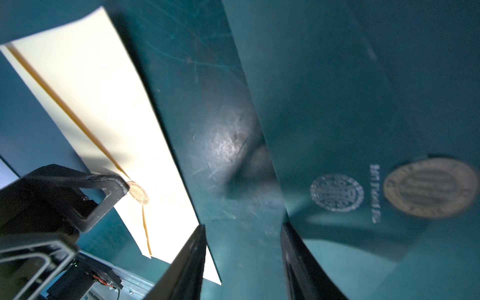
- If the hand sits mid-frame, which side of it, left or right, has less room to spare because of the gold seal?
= right
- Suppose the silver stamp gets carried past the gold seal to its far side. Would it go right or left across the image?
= right
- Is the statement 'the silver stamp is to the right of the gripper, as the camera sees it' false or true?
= true
